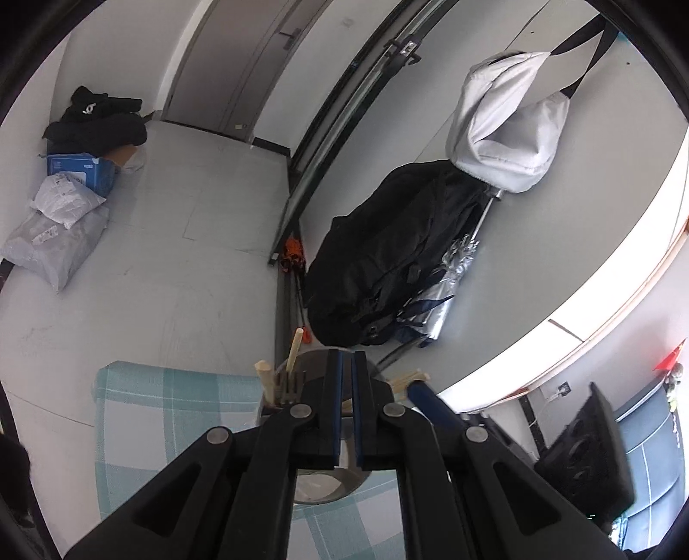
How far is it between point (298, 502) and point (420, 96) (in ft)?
3.214

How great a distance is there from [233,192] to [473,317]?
139.9cm

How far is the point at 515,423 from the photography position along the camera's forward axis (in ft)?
4.526

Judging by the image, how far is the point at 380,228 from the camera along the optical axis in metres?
0.513

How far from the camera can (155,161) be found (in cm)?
113.1

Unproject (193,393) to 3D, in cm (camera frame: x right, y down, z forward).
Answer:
(-18.1, 11.9, 26.7)

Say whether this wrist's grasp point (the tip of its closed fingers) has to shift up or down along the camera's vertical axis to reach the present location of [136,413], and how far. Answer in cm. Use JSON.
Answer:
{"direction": "down", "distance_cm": 9.7}

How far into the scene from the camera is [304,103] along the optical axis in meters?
1.769

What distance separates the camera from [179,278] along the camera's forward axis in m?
0.823

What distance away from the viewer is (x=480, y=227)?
17.56 inches

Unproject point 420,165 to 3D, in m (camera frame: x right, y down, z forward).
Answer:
(0.150, -0.253, 0.463)

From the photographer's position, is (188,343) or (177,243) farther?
(177,243)

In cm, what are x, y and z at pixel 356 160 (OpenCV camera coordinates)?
(4.9, -51.4, 92.6)

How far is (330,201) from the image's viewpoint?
1051 millimetres

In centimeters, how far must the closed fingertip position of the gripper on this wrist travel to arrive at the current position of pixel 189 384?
24.7

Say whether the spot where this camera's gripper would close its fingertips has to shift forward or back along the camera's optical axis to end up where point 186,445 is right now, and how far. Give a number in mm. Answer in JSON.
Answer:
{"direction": "forward", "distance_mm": 90}

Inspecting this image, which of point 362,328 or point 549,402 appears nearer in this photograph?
point 362,328

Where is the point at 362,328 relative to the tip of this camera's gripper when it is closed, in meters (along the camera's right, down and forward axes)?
(0.035, 0.029, 0.360)

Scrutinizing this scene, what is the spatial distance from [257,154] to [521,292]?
6.973 feet

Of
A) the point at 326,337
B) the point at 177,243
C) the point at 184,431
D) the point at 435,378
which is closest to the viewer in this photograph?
the point at 184,431

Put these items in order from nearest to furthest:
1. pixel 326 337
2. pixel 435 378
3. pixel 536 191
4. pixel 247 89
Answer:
pixel 536 191 < pixel 435 378 < pixel 326 337 < pixel 247 89

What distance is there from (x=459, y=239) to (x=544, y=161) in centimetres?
21.3

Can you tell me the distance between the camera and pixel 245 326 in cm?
86.4

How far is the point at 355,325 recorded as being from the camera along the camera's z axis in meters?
0.494

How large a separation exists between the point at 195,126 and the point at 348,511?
2.562 m

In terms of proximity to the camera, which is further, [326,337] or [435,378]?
[326,337]

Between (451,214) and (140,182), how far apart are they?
4.648ft
